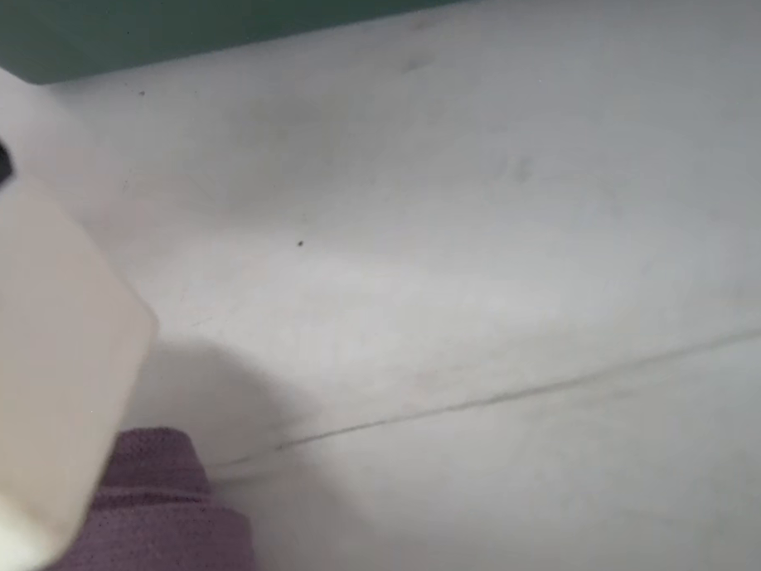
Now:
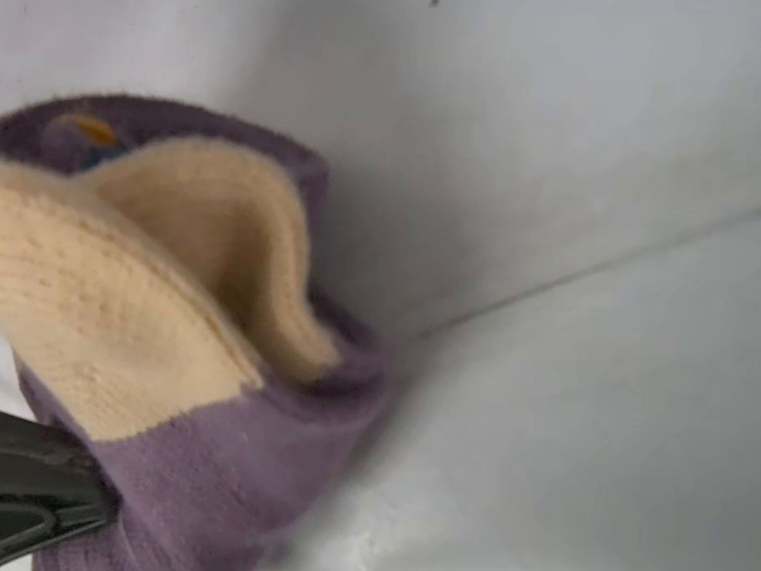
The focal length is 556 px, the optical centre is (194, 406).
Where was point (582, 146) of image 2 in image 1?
[374, 353]
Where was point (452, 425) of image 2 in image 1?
[293, 509]
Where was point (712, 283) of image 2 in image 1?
[431, 441]
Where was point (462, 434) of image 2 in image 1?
[299, 516]
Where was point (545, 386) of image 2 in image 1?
[348, 489]
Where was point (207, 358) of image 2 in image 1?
moved
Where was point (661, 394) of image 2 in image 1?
[407, 499]
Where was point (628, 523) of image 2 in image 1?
out of view
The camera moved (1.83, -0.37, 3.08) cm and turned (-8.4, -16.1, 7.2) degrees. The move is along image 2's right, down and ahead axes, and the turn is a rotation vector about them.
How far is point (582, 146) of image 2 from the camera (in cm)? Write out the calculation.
Match in image 1: (374, 353)
Lens distortion: small, but non-square pixels can throw off triangulation
Depth: about 6.3 cm
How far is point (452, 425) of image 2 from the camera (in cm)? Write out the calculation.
Match in image 1: (293, 509)
Lens distortion: small
With the camera's turn undone = (293, 509) rotated by (8.4, 16.1, -7.2) degrees = (473, 407)
Disparity in x = 473 - 452 = 21 px
Pixels from centre = 473 - 194 = 279 px
Depth = (focal length * move right - pixels from centre * move ahead) / disparity = (556 * 1.83 - 279 * 3.08) / 21 = (1017.48 - 859.32) / 21 = 158.16 / 21 = 7.5 cm
